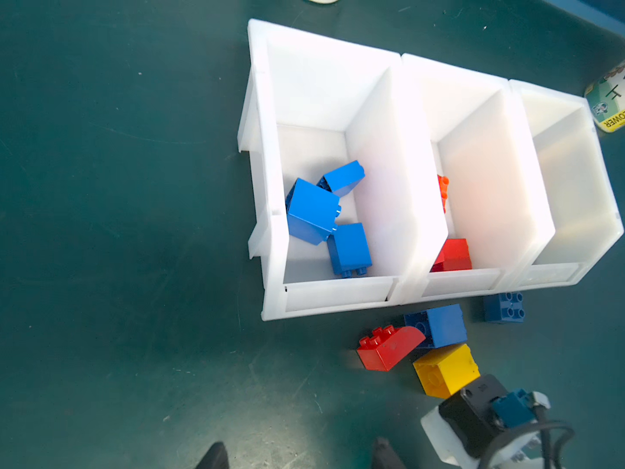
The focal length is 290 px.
- If the robot exchanged the positions of the blue brick at (x=313, y=206) and the yellow lego at (x=446, y=368), would the blue brick at (x=313, y=206) appear on the left or right of the yellow lego at (x=446, y=368)?
= right
- Zoomed in at the bottom of this image and scrolling up, which of the blue brick at (x=313, y=206) or the yellow lego at (x=446, y=368) comes into view first?
= the yellow lego
- Which side edge of the image does the yellow lego at (x=446, y=368) manage to be nearer to than the blue brick at (x=313, y=206), left or right?
= right
- Sorting by position in the frame with the highest in the image listed first, which of the blue brick at (x=313, y=206) or the yellow lego at (x=446, y=368) comes first?
= the blue brick
